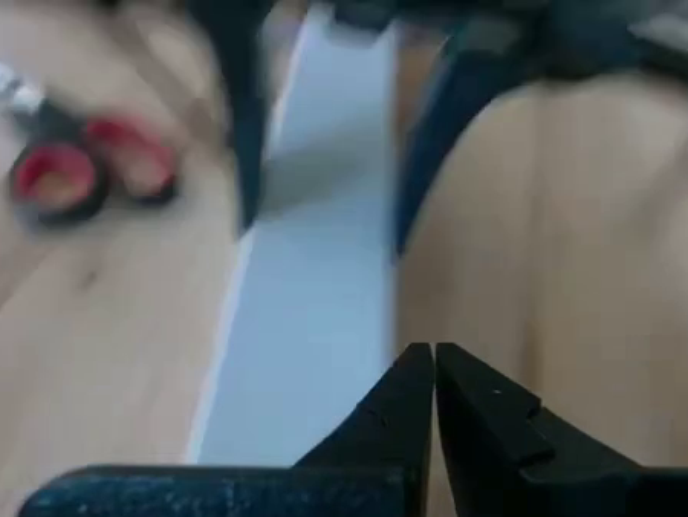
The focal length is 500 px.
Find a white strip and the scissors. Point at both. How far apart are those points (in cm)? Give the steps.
White strip: pixel (305, 360), depth ~ 15.4 cm
Scissors: pixel (94, 155), depth ~ 24.1 cm
Gap across the image ~ 14.6 cm
Depth gap = 24.1 - 15.4 = 8.7 cm
Total distance = sqrt(gap across the image**2 + depth gap**2) = sqrt(14.6**2 + 8.7**2) = 17.0 cm
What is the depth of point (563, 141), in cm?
37.3
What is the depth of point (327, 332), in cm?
16.2
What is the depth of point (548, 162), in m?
0.35
